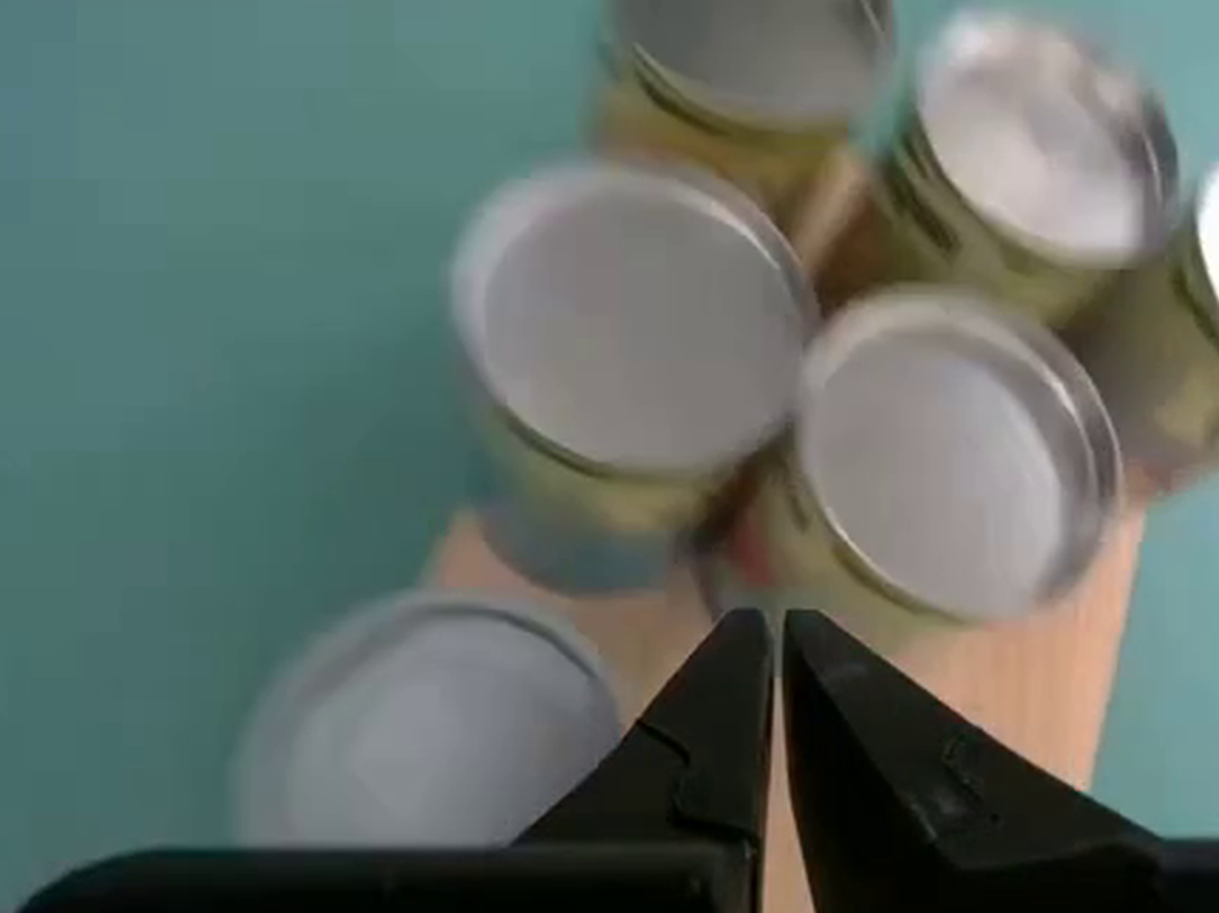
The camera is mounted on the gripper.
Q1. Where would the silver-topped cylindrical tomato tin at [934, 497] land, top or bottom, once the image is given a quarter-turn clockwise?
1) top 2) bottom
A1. 2

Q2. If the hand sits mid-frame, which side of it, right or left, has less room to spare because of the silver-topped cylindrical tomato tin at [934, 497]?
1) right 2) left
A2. 1

